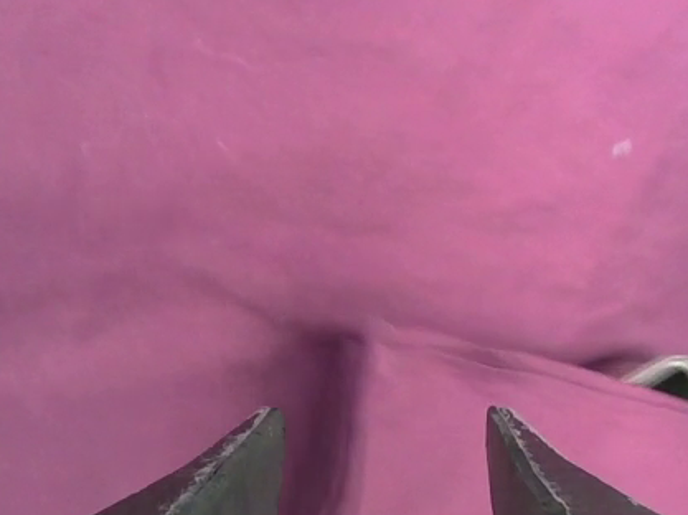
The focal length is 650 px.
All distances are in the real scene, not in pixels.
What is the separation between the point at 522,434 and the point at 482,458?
140 millimetres

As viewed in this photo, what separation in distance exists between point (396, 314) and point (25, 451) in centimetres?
14.9

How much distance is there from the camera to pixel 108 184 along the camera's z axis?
238mm

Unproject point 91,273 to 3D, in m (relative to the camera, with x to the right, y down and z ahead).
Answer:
(-0.088, 0.006, 0.237)

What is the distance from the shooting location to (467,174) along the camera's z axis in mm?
293

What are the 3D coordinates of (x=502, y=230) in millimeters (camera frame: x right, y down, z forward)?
(76, -13, 302)

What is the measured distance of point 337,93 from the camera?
0.27m

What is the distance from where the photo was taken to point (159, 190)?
0.24 meters

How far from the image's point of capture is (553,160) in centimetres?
31.2

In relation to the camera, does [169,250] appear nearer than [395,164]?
Yes

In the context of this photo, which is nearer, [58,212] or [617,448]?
[58,212]

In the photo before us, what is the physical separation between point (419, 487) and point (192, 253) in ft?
0.40

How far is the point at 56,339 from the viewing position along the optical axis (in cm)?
23.3

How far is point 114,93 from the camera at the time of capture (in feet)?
0.78

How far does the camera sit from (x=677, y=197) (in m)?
0.35

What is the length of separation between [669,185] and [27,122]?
12.10 inches

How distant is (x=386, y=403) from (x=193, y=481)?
0.469 feet

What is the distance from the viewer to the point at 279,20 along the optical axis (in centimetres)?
25.9

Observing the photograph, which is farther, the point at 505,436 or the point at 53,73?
the point at 53,73

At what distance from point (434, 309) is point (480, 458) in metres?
0.07

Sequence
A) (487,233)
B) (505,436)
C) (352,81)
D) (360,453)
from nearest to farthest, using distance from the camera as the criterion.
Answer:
(505,436), (360,453), (352,81), (487,233)

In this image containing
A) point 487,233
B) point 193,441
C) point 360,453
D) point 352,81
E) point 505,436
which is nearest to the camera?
point 505,436

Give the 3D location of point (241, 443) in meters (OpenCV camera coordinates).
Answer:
(-0.018, 0.033, 0.116)
